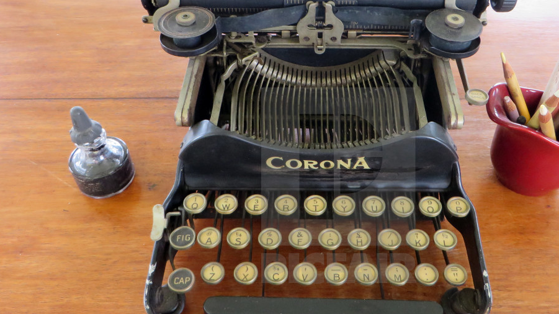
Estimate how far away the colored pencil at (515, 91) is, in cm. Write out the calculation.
Edge pixels: (501, 52), (526, 120)
Physical size across the view ~ 4.9 cm
Size in the image = sqrt((526 - 501)**2 + (120 - 52)**2) = 72 px
Focal length ~ 580 px
Distance = focal length * physical size / size in the image = 580 * 4.9 / 72 = 39.5 cm
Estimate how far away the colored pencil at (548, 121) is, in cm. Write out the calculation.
Edge pixels: (543, 104), (550, 138)
Physical size across the view ~ 2.3 cm
Size in the image = sqrt((550 - 543)**2 + (138 - 104)**2) = 35 px
Distance = focal length * physical size / size in the image = 580 * 2.3 / 35 = 38.1 cm
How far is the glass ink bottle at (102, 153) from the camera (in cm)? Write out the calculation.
Edge pixels: (76, 106), (108, 197)
Physical size across the view ~ 6.7 cm
Size in the image = sqrt((108 - 76)**2 + (197 - 106)**2) = 96 px
Distance = focal length * physical size / size in the image = 580 * 6.7 / 96 = 40.5 cm
